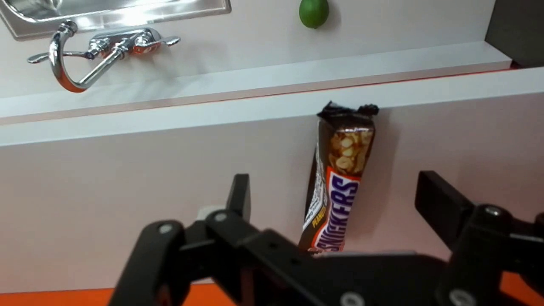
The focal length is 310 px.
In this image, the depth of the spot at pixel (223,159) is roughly 20.4cm.
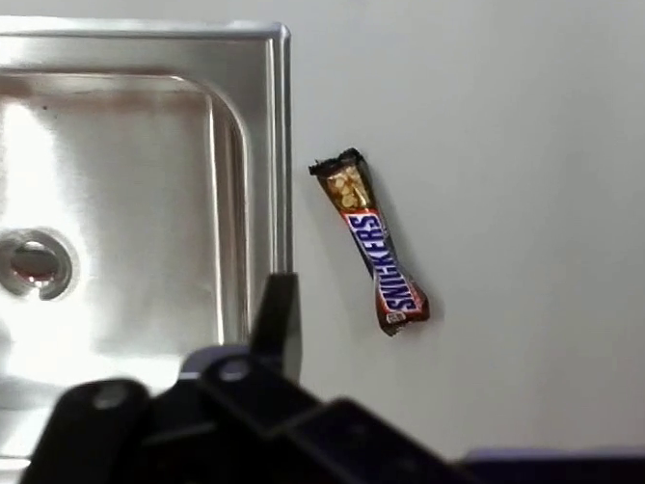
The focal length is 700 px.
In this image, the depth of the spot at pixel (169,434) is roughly 10.7cm.
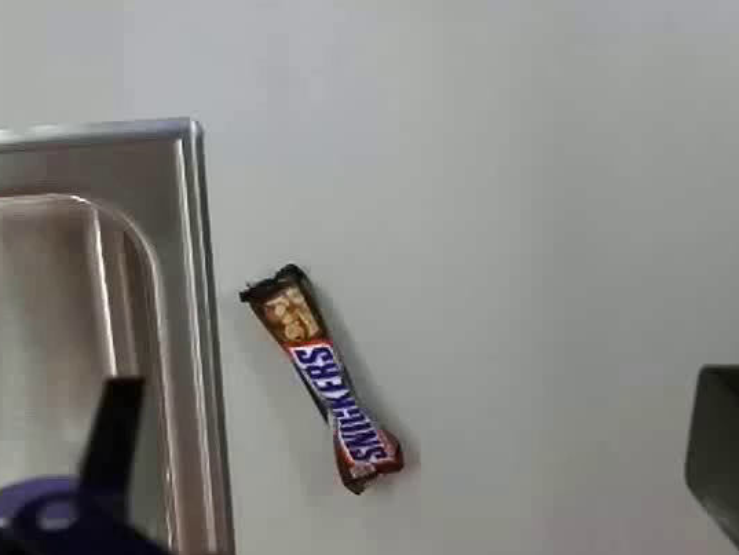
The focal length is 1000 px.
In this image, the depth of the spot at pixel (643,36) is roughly 52.0cm.
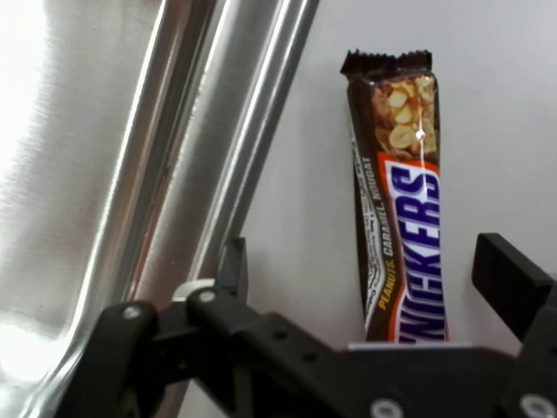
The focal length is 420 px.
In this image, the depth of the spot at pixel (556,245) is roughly 18.5cm.
